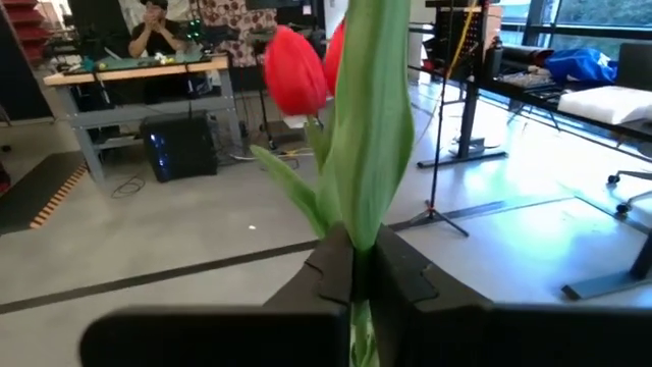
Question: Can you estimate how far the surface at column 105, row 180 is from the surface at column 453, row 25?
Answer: 8.9 feet

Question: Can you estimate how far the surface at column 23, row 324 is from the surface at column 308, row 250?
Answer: 4.2 feet

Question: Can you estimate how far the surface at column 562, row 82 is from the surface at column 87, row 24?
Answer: 10.6 feet

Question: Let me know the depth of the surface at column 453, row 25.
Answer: 5.8 feet

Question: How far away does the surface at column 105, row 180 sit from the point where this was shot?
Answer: 8.6 feet

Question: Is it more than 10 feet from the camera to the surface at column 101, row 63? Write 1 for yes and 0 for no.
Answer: 0

